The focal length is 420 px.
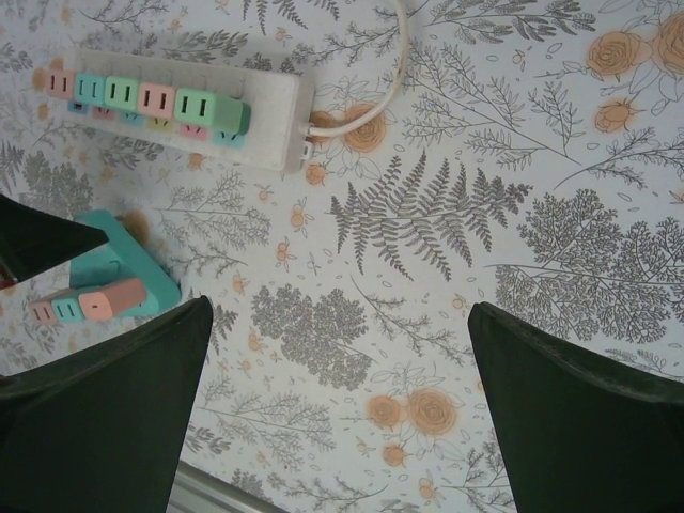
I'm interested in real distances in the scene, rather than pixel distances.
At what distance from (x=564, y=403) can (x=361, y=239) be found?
27.3cm

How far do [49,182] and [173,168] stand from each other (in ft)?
0.718

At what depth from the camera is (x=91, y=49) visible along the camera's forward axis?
47.3 cm

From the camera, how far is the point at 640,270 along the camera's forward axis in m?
0.270

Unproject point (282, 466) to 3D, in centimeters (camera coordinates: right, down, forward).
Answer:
(-6.1, 20.9, 41.3)

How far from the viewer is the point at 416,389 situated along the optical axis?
34.5 centimetres

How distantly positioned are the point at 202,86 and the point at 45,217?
17.9cm

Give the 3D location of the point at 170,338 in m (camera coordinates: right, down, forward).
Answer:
(-0.048, 0.023, 0.115)

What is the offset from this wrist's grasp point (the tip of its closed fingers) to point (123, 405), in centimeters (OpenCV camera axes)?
(-4.6, 1.4, -5.9)

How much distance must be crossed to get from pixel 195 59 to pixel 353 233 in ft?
0.786

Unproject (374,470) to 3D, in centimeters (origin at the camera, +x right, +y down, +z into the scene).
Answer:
(2.7, 19.1, 36.9)

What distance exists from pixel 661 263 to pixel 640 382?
0.240 metres

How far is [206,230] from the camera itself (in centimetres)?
42.5

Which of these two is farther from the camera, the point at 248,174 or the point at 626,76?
the point at 248,174

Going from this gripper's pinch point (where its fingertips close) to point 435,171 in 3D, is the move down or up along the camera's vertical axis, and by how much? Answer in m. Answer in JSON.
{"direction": "up", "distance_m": 0.083}

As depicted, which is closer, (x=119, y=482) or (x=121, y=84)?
(x=119, y=482)

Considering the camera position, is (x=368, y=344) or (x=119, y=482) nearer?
(x=119, y=482)

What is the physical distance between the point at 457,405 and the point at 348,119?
24.8cm

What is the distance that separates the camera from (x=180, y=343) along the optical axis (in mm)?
121

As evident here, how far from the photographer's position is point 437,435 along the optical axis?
13.41 inches

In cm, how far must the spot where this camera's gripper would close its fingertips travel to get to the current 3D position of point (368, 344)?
21.9

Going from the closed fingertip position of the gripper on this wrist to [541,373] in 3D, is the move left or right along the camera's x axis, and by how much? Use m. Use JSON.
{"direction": "right", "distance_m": 0.047}

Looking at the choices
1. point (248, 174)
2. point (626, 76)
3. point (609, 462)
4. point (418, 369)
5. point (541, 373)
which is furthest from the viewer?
point (248, 174)

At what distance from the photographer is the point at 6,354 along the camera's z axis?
2.025 feet

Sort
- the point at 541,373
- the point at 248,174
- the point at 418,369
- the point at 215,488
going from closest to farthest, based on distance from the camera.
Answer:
the point at 541,373 → the point at 418,369 → the point at 248,174 → the point at 215,488

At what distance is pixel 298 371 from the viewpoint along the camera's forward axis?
393mm

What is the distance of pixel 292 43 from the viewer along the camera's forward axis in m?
0.363
